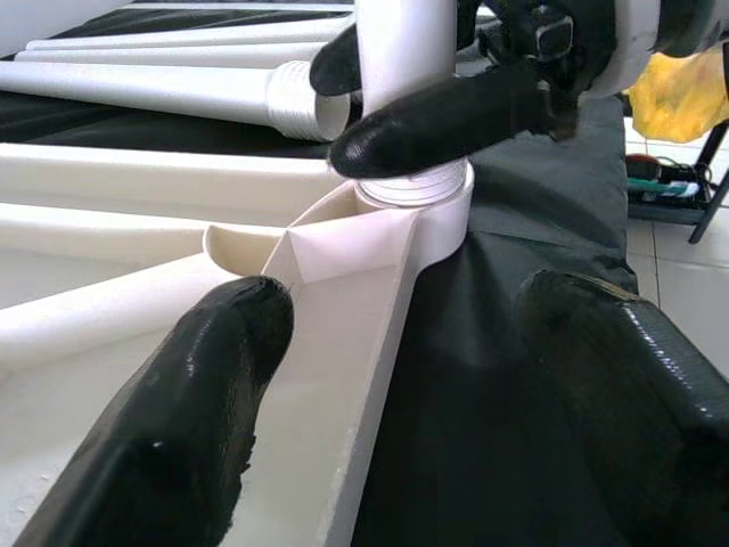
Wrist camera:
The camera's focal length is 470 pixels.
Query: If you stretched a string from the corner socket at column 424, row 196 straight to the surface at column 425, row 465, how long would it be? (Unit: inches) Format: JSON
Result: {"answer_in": 4.1}
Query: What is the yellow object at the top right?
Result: It looks like a crumpled yellow plastic bag.
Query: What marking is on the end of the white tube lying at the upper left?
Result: Ridged rings, like screw threads
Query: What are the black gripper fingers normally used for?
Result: They are used for grasping and holding objects.
